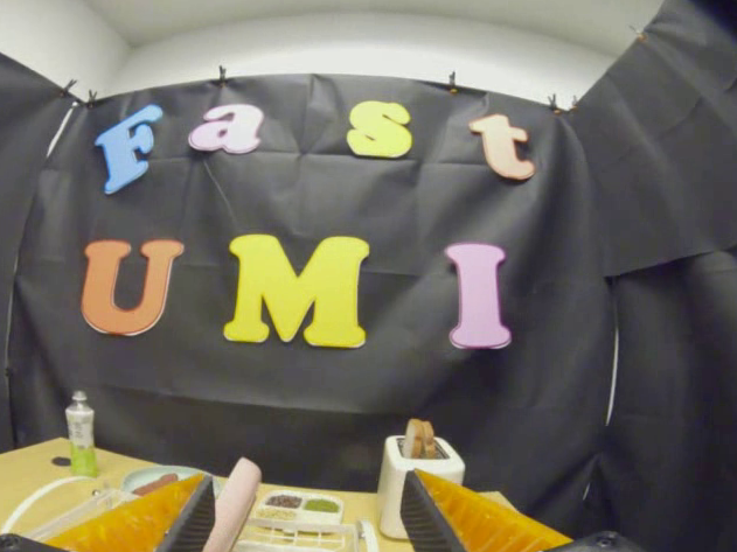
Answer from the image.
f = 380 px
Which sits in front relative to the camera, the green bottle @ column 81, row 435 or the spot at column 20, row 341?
green bottle @ column 81, row 435
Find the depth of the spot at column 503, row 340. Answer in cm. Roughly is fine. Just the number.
88
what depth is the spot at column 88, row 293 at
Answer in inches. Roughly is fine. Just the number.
32
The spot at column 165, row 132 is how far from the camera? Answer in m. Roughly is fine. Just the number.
0.96
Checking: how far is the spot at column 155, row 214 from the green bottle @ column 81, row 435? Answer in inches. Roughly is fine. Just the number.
26
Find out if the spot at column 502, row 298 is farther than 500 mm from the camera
Yes.
